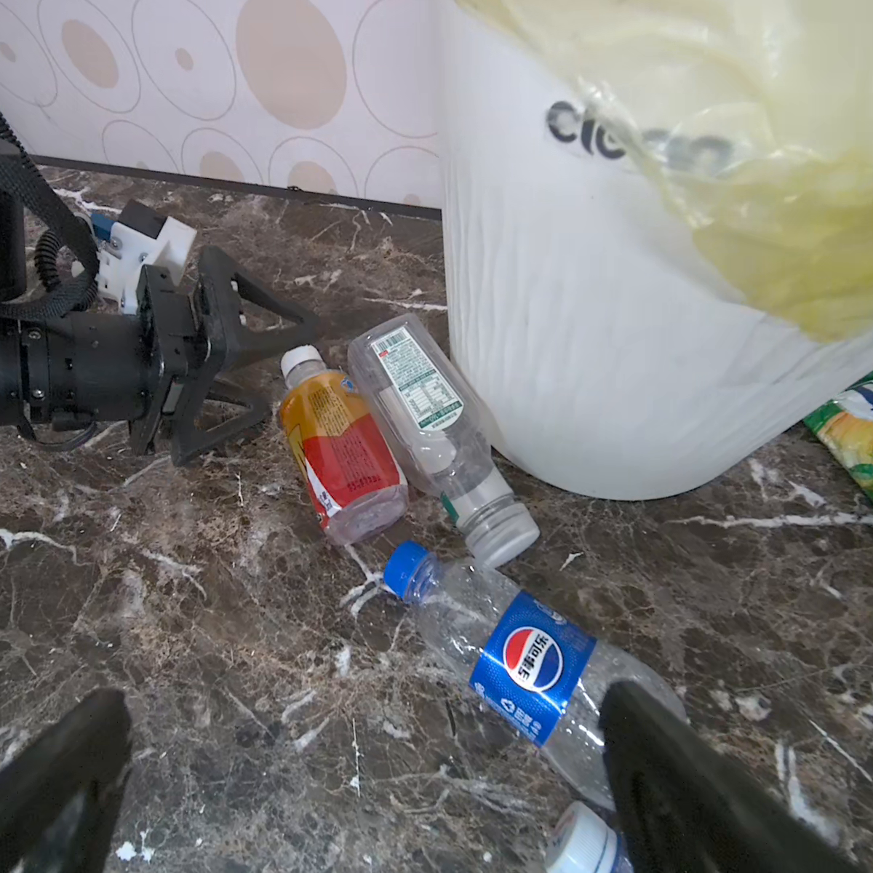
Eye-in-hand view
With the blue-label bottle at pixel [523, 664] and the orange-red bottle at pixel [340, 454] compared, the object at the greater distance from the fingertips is the orange-red bottle.
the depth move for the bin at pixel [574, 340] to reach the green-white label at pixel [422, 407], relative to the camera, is farther
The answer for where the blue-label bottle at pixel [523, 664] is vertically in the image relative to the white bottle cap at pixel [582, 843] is up.
